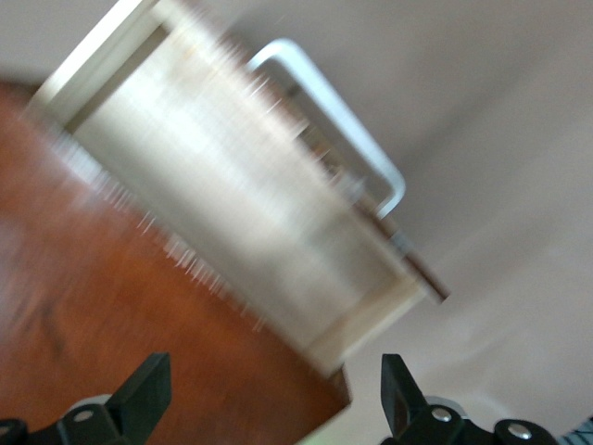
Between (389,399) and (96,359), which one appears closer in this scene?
(389,399)

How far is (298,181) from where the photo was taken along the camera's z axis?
0.341 m

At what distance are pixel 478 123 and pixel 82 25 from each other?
1.541ft

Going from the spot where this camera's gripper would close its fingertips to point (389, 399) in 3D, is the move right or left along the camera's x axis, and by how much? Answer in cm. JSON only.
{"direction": "right", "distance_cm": 4.4}

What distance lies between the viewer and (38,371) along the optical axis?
272 mm

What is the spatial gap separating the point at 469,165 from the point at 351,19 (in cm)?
23.0

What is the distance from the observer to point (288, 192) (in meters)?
0.343

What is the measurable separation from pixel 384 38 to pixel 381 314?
0.306 metres

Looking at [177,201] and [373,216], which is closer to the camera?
[373,216]

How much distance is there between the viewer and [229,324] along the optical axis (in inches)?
10.65

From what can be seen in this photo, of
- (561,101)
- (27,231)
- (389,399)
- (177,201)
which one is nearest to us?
(389,399)

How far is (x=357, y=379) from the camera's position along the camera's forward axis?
55.4 cm

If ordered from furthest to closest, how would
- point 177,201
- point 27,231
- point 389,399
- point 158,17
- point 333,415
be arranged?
point 177,201
point 333,415
point 158,17
point 27,231
point 389,399

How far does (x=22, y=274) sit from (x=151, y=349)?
10.3 centimetres

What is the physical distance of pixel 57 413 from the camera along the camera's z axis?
0.935 ft

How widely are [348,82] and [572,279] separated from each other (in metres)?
0.437

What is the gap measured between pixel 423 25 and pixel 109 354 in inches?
17.86

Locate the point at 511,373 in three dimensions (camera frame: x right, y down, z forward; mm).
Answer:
(342, 236, 573)

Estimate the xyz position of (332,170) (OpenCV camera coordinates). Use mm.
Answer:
(25, -43, 278)

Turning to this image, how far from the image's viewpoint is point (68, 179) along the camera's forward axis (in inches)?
9.03

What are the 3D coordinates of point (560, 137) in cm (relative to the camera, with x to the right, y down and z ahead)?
(33.5, -11.4, 45.7)

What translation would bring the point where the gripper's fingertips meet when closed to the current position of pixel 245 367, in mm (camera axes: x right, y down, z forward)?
(-33, 50, 120)

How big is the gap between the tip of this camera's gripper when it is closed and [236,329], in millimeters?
116

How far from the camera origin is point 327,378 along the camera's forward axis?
0.296 meters

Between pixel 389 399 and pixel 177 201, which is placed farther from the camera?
pixel 177 201

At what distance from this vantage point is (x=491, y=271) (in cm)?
51.2

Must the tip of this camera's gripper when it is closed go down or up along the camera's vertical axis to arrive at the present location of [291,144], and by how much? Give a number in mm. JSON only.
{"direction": "up", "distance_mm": 122}
